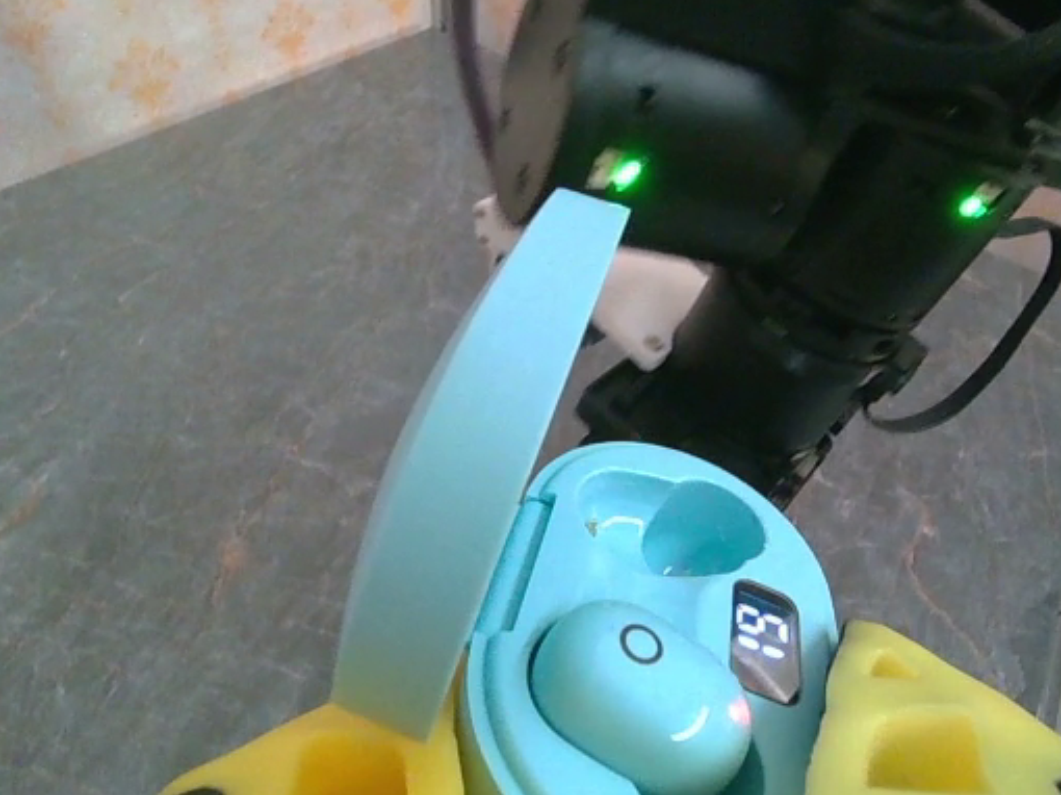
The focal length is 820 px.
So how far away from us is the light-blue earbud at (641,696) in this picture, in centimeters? It's roughly 7.1cm from the lens.
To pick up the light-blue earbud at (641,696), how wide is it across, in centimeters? Around 1.4cm across.
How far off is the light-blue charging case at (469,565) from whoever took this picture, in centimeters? Around 6.2cm.
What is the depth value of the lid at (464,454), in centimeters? The depth is 6.2cm.
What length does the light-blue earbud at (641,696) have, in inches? close to 0.8in
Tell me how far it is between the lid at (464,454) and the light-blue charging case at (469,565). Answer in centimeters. Straight line: 0.8cm.
